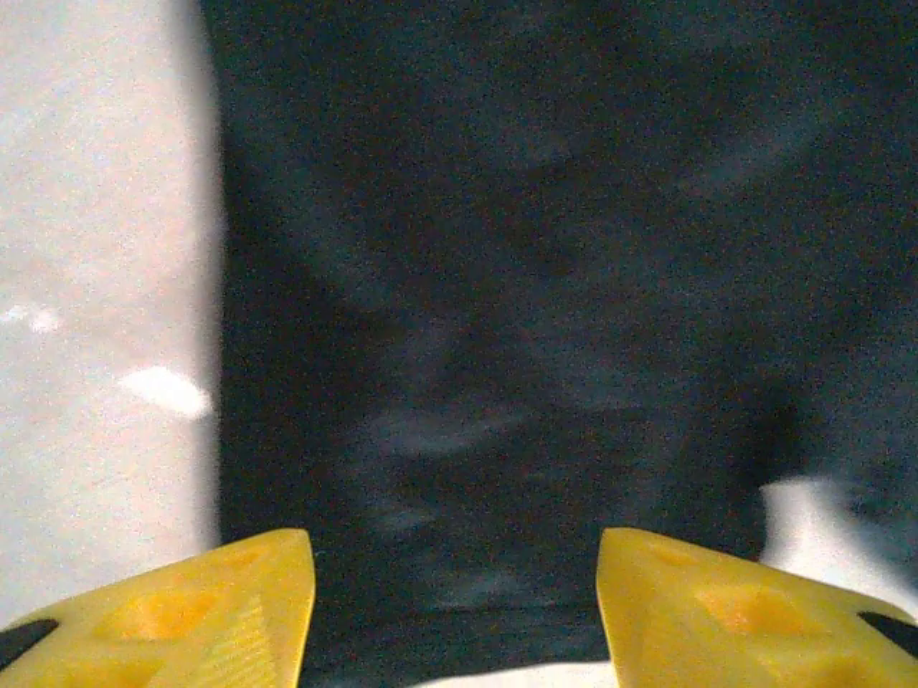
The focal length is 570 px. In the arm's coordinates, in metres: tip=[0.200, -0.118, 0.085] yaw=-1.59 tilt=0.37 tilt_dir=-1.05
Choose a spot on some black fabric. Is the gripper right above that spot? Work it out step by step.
Black fabric: at (562, 257)
Spot straight below the gripper: (380, 424)
Offset right in the image ≈ 0.048 m
Offset up in the image ≈ 0.042 m
Image right, in the arm's axes = (cos(yaw), sin(yaw)) = (cos(-1.59), sin(-1.59)) = (-0.019, -1.000)
Image up, in the arm's axes = (-sin(yaw), cos(yaw)) = (1.000, -0.019)
Move = offset right × image right + offset up × image up = 0.048 × (-0.019, -1.000) + 0.042 × (1.000, -0.019) = (0.041, -0.049) m
New position = tip + move = (0.200, -0.118) + (0.041, -0.049) = (0.241, -0.167) m
Distance to move = √(0.041² + (-0.049)²) = 0.064 m
Lined up (within 0.02 m)? 0.064 ≥ 0.02, so no
